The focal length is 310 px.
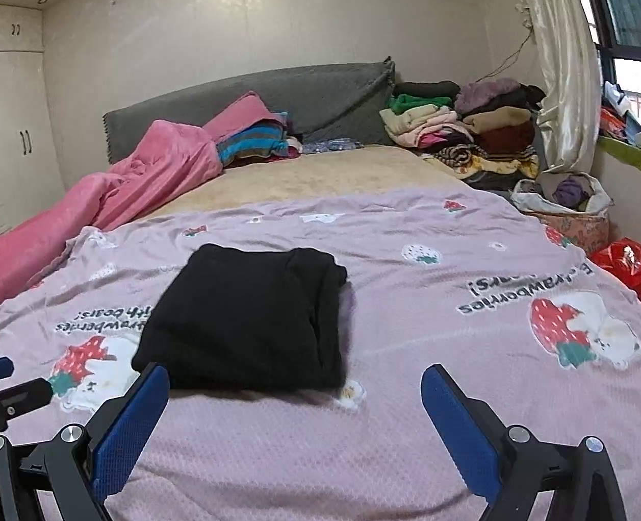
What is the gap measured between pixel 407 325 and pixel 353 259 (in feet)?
0.57

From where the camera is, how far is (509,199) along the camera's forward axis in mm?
1350

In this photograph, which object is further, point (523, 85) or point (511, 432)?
point (523, 85)

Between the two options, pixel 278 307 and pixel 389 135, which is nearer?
pixel 278 307

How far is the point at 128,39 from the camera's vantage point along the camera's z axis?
1.71m

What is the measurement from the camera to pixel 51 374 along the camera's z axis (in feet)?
0.88

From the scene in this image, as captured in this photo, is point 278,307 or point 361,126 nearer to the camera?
point 278,307

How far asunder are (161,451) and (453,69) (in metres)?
2.69

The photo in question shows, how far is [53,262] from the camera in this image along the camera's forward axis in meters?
0.60

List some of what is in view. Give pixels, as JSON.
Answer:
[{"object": "cream curtain", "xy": [558, 48]}]

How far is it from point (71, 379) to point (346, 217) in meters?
0.57

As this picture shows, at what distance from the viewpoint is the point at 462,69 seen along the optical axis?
1.95 m

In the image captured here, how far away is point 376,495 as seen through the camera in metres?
0.16

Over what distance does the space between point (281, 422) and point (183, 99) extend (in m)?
2.29

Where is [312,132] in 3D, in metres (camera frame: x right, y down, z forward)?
(-0.043, -0.854, 1.961)

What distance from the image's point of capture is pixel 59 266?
2.043 ft

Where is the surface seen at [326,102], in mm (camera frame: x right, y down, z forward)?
(57, -1062, 1910)

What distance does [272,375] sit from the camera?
242 millimetres
